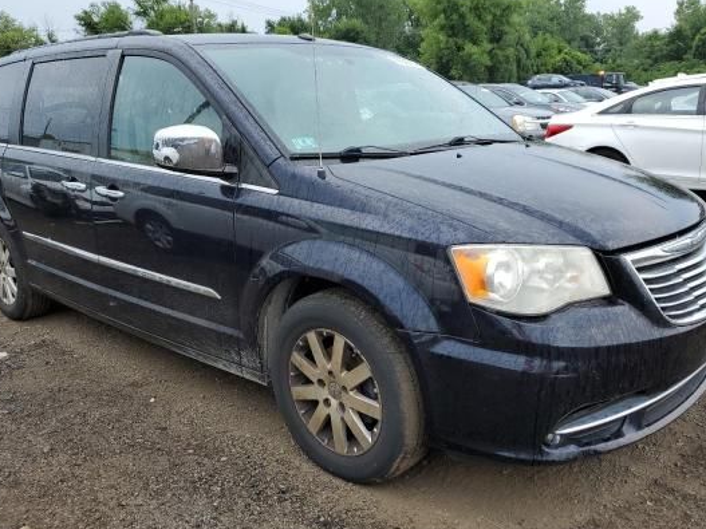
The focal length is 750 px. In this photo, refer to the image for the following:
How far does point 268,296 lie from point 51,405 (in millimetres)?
1511

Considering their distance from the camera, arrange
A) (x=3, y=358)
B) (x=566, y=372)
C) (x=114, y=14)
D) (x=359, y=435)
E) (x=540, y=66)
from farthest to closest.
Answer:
1. (x=540, y=66)
2. (x=114, y=14)
3. (x=3, y=358)
4. (x=359, y=435)
5. (x=566, y=372)

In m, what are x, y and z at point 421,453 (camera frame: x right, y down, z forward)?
(0.25, 0.69, 2.72)

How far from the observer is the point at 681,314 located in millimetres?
2592

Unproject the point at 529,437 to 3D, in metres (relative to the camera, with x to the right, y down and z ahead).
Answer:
(0.58, 0.56, 2.42)

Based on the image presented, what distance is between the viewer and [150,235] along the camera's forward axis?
3510 millimetres

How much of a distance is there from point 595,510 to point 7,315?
13.7 feet

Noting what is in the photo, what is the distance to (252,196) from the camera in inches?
120

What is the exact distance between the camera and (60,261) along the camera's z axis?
14.1ft

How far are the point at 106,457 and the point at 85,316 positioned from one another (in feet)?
7.23

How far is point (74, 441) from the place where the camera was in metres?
3.38

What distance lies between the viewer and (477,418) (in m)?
2.46

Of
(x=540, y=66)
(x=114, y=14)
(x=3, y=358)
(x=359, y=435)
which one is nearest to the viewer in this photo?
(x=359, y=435)

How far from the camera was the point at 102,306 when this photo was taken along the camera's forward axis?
407 centimetres

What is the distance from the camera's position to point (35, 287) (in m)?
4.74

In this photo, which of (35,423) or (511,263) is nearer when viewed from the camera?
(511,263)

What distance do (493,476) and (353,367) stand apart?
0.76 m

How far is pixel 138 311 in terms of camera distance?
3.77 m

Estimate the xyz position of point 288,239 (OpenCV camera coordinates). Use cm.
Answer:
(-25, -10, 290)

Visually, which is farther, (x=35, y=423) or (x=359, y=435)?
(x=35, y=423)

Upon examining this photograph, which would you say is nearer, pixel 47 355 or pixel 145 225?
pixel 145 225

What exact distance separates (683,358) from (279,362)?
1503mm

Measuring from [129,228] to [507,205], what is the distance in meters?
1.91
